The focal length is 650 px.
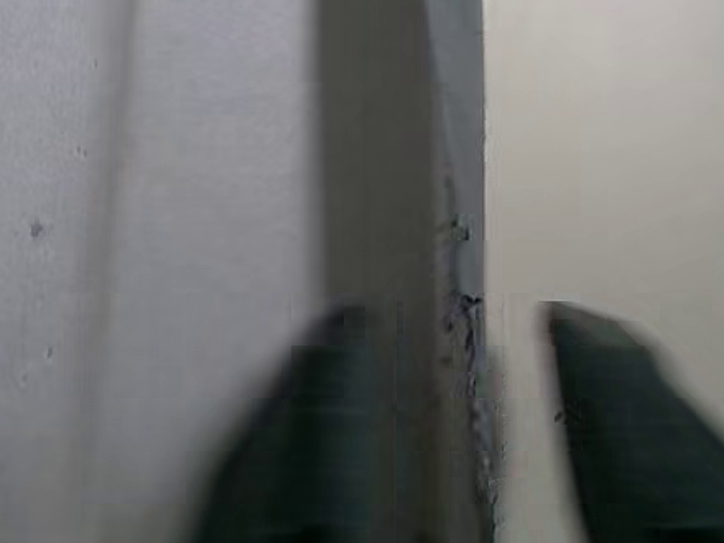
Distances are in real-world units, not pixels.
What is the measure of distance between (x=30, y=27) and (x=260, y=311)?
77 millimetres

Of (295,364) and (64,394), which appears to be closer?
(295,364)

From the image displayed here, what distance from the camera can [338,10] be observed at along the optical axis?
0.423ft

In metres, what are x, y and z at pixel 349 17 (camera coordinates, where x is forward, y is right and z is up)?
(0.129, -0.002, 0.050)

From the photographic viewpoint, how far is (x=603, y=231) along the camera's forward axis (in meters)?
0.117

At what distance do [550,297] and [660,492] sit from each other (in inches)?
2.17

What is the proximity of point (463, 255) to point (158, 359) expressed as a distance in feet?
0.193

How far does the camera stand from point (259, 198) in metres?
0.122

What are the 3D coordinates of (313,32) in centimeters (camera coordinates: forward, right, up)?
(12.9, -0.9, 4.7)

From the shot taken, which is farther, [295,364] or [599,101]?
[599,101]

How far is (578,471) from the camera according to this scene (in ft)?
0.260

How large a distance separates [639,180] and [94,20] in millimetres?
112

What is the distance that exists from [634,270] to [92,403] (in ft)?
0.322

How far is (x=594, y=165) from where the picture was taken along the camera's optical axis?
0.395 feet

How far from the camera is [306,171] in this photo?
12.2 centimetres

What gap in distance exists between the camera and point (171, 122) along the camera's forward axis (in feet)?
0.417

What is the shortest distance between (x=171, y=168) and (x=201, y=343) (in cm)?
3.4

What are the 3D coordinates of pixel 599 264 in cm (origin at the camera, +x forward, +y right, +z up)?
(11.6, 4.3, 0.1)

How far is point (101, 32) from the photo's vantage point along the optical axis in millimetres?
133

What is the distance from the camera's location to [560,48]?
4.96 inches

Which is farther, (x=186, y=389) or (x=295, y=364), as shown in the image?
(x=186, y=389)
